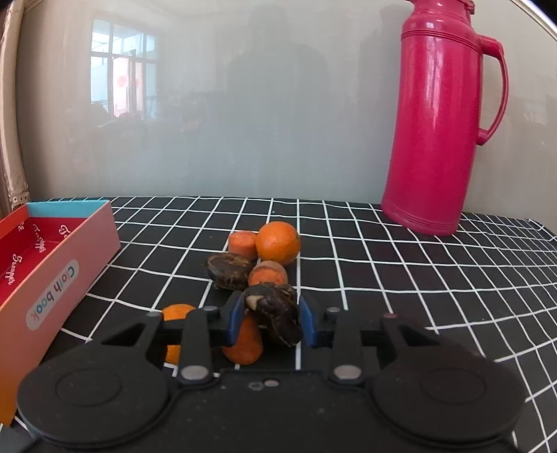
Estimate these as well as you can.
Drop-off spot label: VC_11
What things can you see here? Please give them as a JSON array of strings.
["pink jug with a handle", "open red and orange box", "orange round objects", "dark brown wrinkled objects", "black gripper", "black tablecloth with white grid lines"]
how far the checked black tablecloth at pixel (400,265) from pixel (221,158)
It comes to 31.7 centimetres.
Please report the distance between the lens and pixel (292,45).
31.9 centimetres.
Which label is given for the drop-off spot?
The drop-off spot is labelled VC_11.
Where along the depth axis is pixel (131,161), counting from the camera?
The camera is 42.0 centimetres from pixel (131,161).
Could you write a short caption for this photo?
A black gripper reaches toward a small pile of orange and dark brown fruit-like objects on a black tablecloth with white grid lines.
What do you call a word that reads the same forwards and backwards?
It is called a palindrome.
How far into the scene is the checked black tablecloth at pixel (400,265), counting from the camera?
It's 25.6 centimetres away.
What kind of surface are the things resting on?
A black tablecloth with white grid lines
